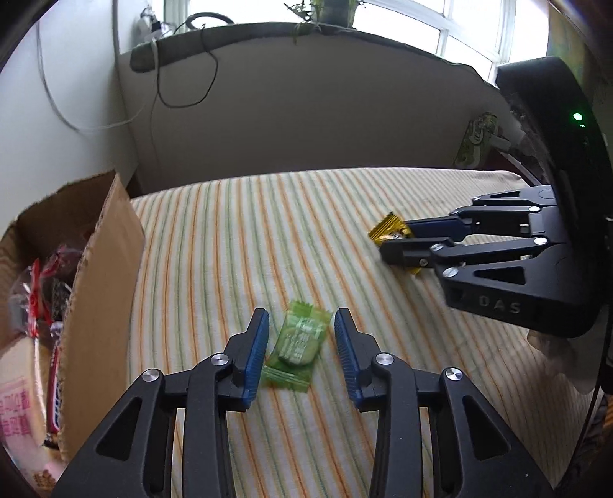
(1) Taking depth into account, what's the distance between the surface at [291, 253] and the surface at [336, 275]?
Solution: 34 millimetres.
(2) Taking depth into account, what's the distance between the surface at [450, 181] and the surface at [299, 207]?
Solution: 206 millimetres.
(3) Taking depth into account, what's the distance between the surface at [455, 155] and the surface at [392, 91]?
Solution: 438 millimetres.
(4) Checking: how far is the surface at [336, 275] from my camera right now?
Solution: 149 millimetres.
(5) For this image, determine the depth of the surface at [299, 207].
Solution: 189 millimetres.
(6) Between the surface at [450, 181] and the surface at [455, 155], what's closest to the camera?
Solution: The surface at [450, 181].
(7) Is the surface at [392, 91] or the surface at [255, 281] the nearer one?
Solution: The surface at [255, 281].
